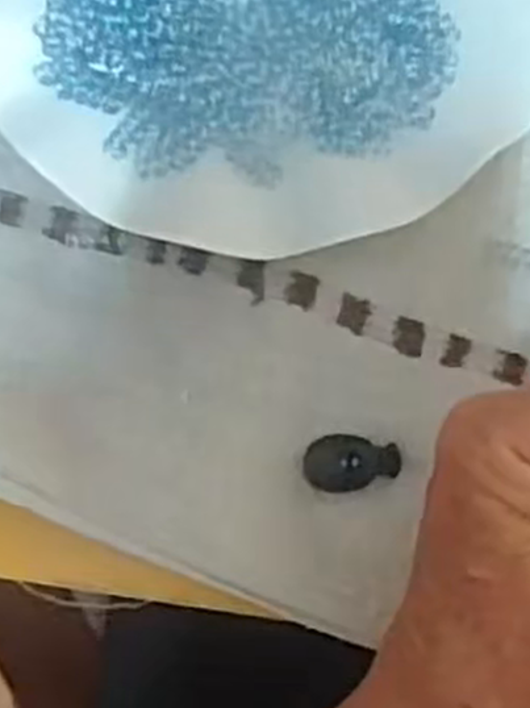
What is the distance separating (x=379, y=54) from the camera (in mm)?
320

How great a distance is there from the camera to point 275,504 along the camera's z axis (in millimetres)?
312

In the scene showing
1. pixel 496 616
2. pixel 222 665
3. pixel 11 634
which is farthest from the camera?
pixel 11 634

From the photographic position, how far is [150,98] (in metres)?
0.317

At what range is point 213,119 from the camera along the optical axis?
318 mm

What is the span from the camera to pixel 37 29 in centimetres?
31.9

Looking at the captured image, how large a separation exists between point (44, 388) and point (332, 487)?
0.090 m

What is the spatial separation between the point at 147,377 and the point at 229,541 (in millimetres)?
54

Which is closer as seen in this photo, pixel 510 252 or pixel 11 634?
pixel 510 252

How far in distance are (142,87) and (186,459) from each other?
4.45 inches

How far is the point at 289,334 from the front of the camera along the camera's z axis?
12.58 inches

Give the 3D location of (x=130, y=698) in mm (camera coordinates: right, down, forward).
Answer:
(-56, 144, 444)

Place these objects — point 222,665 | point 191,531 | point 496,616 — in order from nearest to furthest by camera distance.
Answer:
1. point 496,616
2. point 191,531
3. point 222,665

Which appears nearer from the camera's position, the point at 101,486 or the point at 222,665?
the point at 101,486

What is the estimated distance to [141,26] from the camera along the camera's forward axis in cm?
31.8

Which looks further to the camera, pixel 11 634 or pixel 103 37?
pixel 11 634

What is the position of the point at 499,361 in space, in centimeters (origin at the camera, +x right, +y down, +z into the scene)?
(7.3, 0.2, 31.7)

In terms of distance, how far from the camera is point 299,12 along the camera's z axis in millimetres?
323

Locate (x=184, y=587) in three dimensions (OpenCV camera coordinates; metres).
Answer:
(-0.023, 0.069, 0.309)

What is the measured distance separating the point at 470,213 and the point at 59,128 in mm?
128

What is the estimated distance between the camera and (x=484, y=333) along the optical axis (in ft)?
1.049

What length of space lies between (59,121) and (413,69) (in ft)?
0.355

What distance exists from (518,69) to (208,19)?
0.097 m
